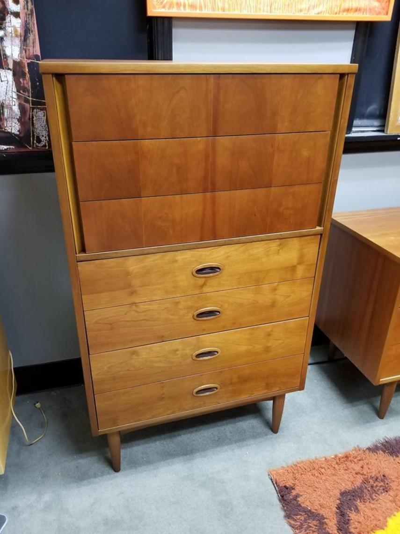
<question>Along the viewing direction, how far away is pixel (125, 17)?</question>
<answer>Roughly 2.03 meters from the viewpoint.</answer>
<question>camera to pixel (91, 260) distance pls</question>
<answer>1.76 meters from the camera.</answer>
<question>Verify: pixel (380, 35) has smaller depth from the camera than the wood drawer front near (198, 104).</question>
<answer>no</answer>
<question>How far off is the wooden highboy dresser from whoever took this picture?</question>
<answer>About 1.82 meters from the camera.</answer>
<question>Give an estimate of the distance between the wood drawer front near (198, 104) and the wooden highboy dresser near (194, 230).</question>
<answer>Close to 0.37 meters.</answer>
